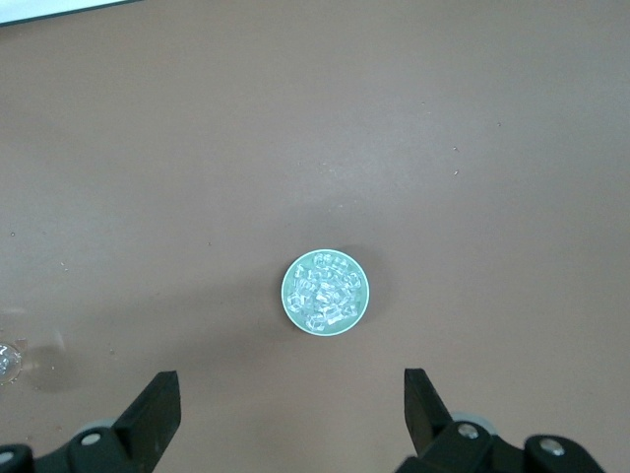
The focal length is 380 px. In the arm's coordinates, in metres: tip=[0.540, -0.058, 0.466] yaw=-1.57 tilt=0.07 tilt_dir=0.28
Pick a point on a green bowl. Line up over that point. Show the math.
Green bowl: at (361, 296)
Where the gripper would land: (312, 262)
Offset right in the image ~ 0.074 m
Offset up in the image ~ -0.052 m
Image right, in the arm's axes = (cos(yaw), sin(yaw)) = (cos(-1.57), sin(-1.57)) = (0.001, -1.000)
Image up, in the arm's axes = (-sin(yaw), cos(yaw)) = (1.000, 0.001)
Move = offset right * image right + offset up * image up = 0.074 * (0.001, -1.000) + (-0.052) * (1.000, 0.001) = (-0.052, -0.074) m
Goal = tip + move = (0.540, -0.058) + (-0.052, -0.074) = (0.488, -0.132) m
Length of the move = sqrt((-0.052)**2 + (-0.074)**2) = 0.090 m
Lined up to begin with (within 0.02 m)? 0.090 >= 0.02, so no
